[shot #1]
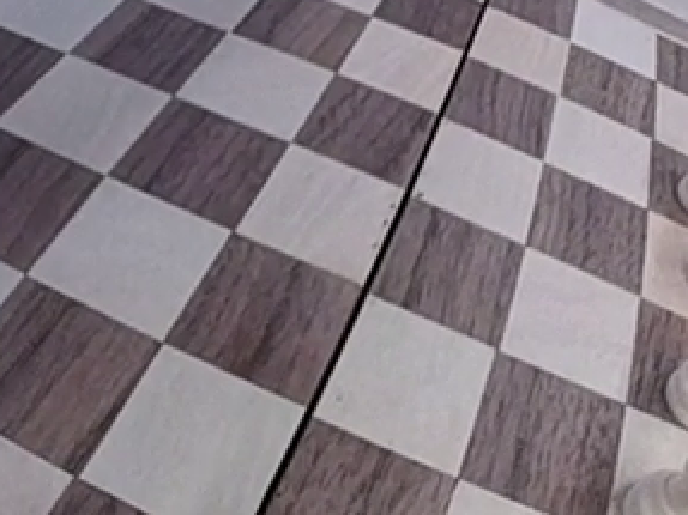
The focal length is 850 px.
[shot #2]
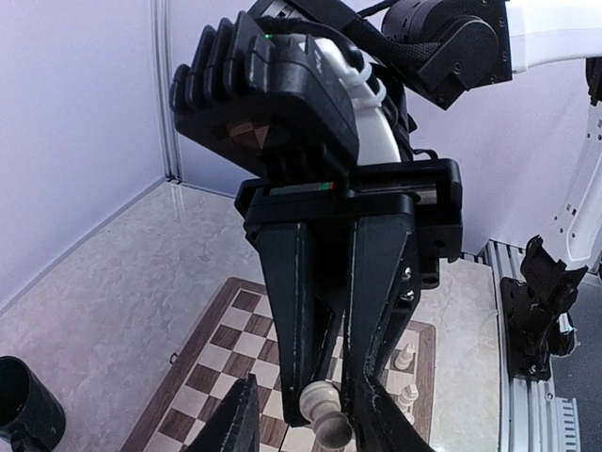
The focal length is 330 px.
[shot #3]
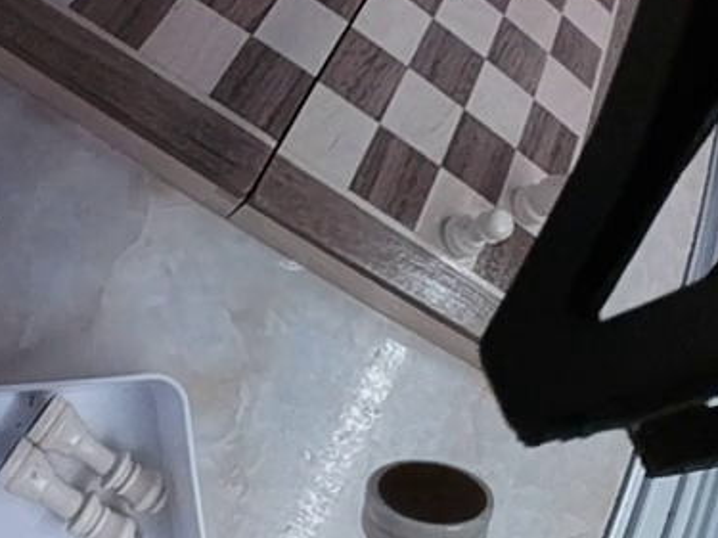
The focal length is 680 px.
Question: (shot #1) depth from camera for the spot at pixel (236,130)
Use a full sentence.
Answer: The depth of the spot at pixel (236,130) is 18.9 cm.

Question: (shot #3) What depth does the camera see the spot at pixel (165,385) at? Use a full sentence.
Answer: The spot at pixel (165,385) appears at a camera distance of 19.8 cm.

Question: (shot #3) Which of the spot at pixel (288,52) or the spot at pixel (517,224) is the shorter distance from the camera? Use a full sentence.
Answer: Depth-wise, of the spot at pixel (288,52) and the spot at pixel (517,224), the nearer is the spot at pixel (288,52).

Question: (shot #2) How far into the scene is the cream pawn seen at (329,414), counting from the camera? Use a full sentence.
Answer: The cream pawn seen at (329,414) lies at roughly 9.4 cm from the camera.

